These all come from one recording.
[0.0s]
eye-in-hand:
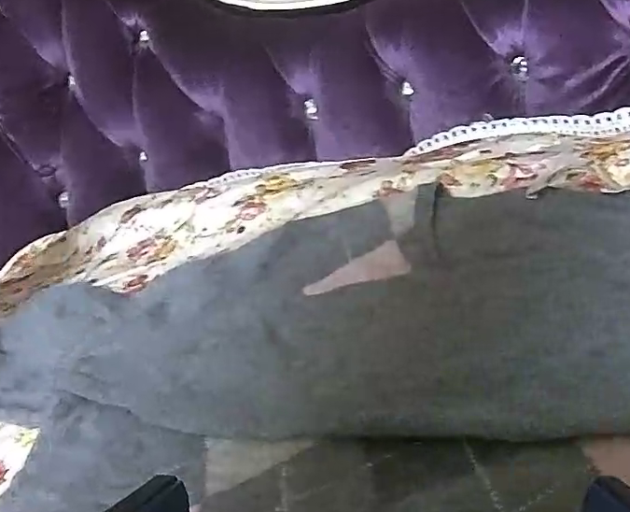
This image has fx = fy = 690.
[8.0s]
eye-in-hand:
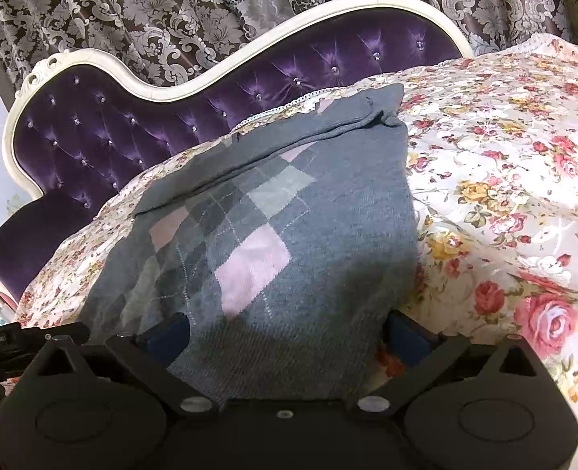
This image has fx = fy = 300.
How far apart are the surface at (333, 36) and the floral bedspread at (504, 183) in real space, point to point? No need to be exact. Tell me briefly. approx 510 millimeters
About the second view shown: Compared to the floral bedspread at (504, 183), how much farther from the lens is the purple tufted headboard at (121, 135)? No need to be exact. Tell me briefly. Looks like 526 millimeters.
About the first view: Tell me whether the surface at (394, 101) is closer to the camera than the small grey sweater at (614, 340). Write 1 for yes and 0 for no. 0
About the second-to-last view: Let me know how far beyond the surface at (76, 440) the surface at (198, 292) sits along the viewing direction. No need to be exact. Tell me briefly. Around 103 millimeters, I think.
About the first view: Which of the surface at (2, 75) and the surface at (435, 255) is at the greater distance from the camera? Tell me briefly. Farther: the surface at (2, 75)
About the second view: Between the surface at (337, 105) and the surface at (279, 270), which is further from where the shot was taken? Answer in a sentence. The surface at (337, 105) lies farther out.
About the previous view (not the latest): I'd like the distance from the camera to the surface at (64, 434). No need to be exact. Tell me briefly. Maybe 294 millimeters.
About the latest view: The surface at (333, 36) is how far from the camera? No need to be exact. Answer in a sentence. I'd estimate 518 millimeters.
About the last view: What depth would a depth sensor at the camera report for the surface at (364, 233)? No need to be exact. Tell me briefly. Around 172 millimeters.
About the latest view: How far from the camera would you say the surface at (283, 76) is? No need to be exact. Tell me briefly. Maybe 583 millimeters.
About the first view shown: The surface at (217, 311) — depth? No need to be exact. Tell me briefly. About 358 millimeters.
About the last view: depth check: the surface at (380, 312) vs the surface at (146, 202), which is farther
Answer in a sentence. It's the surface at (146, 202).
